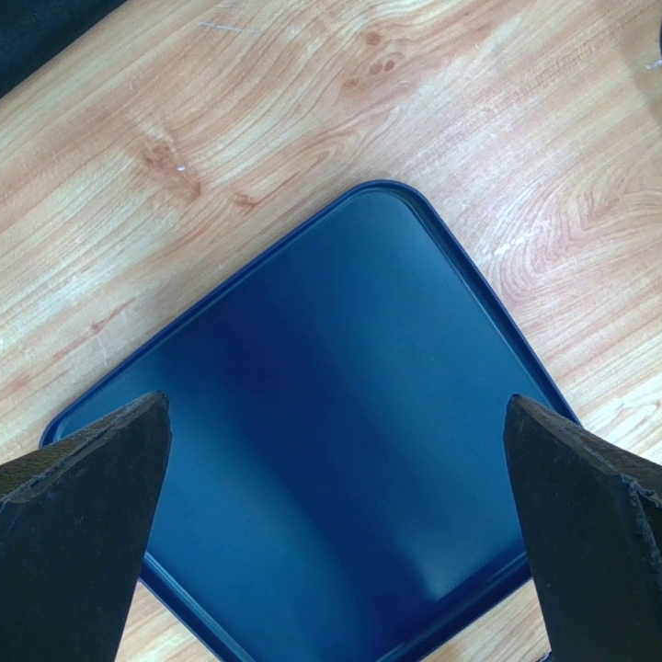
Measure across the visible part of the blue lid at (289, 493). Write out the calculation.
Physical size ≈ 19.2 cm
Edges: (155, 592), (516, 328)
Size in the image = √((516 - 155)² + (592 - 328)²) = 447 px
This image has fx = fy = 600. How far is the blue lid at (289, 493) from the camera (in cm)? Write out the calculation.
Depth = focal length × physical size / size in the image = 600 × 19.2 / 447 = 25.8 cm
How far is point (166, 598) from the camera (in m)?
0.256
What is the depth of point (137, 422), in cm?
12.4
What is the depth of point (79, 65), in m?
0.215
